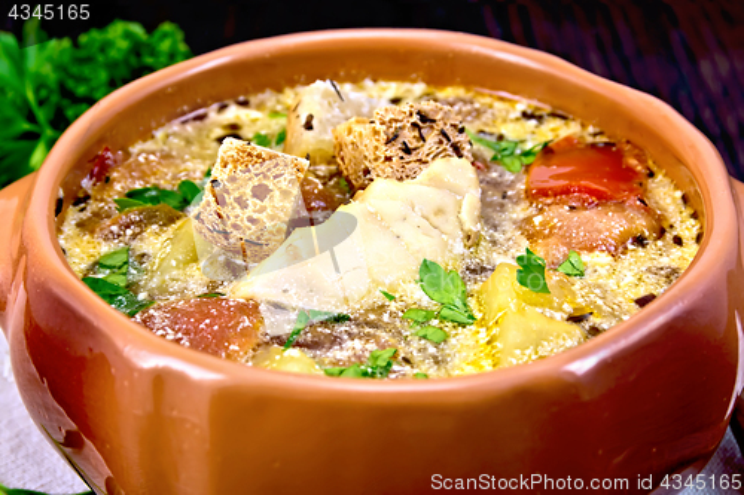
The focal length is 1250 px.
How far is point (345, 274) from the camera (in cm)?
25.8
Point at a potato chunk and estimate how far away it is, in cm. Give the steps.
Location: (523, 296)
Edge pixels: (478, 293), (575, 295)
Apparent size = √((575 - 478)² + (295 - 293)²) = 97 px
Physical size ≈ 2.0 cm
Depth = focal length · physical size / apparent size = 1250 · 2.0 / 97 = 25.8 cm
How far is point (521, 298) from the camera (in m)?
0.251
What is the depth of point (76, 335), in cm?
23.8
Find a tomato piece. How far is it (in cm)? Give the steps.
Location: (207, 324)
Edge pixels: (134, 317), (258, 330)
Apparent size = √((258 - 134)² + (330 - 317)²) = 125 px
Physical size ≈ 2.4 cm
Depth = focal length · physical size / apparent size = 1250 · 2.4 / 125 = 24.0 cm
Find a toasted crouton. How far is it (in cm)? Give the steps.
Location: (399, 141)
Edge pixels: (337, 155), (463, 128)
Apparent size = √((463 - 337)² + (155 - 128)²) = 129 px
Physical size ≈ 3.0 cm
Depth = focal length · physical size / apparent size = 1250 · 3.0 / 129 = 29.1 cm
